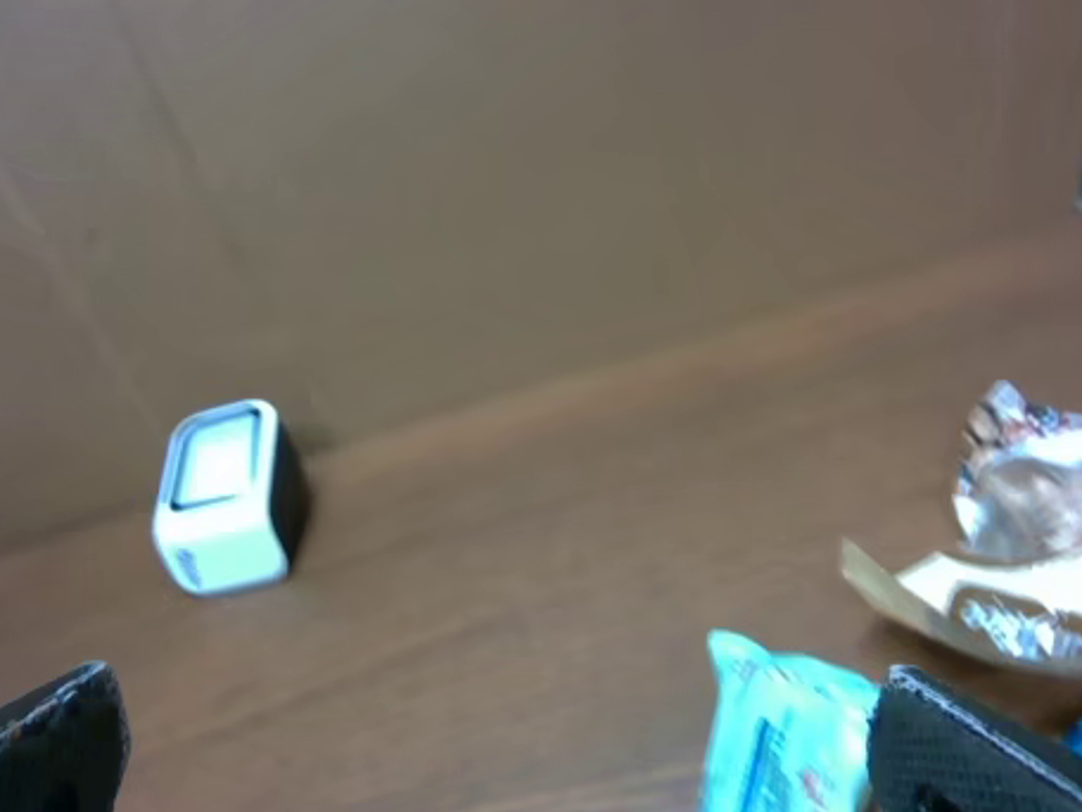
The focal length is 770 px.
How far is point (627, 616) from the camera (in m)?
0.435
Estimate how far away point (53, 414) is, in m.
0.665
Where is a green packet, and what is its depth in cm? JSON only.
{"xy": [788, 782], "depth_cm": 29.7}
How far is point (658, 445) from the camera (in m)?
0.552
